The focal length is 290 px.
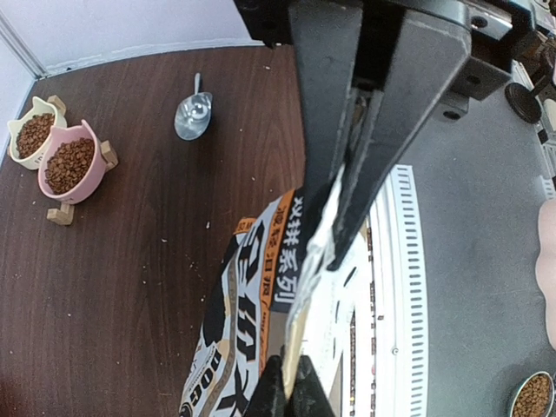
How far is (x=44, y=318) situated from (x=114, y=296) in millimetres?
155

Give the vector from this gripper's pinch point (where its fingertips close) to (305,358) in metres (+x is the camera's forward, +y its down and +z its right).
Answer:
(-0.008, -0.008, 0.005)

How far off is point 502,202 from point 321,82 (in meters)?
0.520

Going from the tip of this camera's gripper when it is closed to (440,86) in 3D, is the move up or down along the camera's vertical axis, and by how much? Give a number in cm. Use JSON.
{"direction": "up", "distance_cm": 8.6}

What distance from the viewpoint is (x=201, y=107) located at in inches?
16.35

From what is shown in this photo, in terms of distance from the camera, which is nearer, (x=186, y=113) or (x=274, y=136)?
(x=186, y=113)

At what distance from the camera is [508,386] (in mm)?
332

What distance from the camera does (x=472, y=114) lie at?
477 millimetres

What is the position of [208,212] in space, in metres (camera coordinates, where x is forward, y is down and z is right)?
(0.408, -0.007, -0.110)

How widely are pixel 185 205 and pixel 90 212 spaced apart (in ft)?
0.558

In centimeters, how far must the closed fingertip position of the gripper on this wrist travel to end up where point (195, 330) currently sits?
31.0

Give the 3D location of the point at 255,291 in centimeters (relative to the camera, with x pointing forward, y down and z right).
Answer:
(14.9, 3.9, -1.6)

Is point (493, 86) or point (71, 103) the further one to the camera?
point (71, 103)

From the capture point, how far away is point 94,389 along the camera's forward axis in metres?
0.323

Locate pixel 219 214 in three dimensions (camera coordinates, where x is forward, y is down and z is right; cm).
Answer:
(40.8, -0.4, -9.4)

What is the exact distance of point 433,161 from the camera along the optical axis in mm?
441

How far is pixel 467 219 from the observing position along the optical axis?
413 mm

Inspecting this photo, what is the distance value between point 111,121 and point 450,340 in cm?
67.4

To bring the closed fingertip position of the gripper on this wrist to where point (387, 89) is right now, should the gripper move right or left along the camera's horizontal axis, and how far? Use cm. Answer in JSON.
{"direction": "right", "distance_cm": 2.5}

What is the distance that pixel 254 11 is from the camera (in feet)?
0.258

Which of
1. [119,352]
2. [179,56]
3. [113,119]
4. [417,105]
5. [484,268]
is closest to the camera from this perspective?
[417,105]

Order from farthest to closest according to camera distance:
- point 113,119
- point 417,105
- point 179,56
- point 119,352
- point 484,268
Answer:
1. point 179,56
2. point 113,119
3. point 484,268
4. point 119,352
5. point 417,105

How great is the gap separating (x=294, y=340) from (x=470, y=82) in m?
0.111

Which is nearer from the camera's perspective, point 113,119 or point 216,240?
point 216,240

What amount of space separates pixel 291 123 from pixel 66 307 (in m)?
0.471

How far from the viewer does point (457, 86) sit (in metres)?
0.096

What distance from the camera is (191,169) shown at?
0.426 m
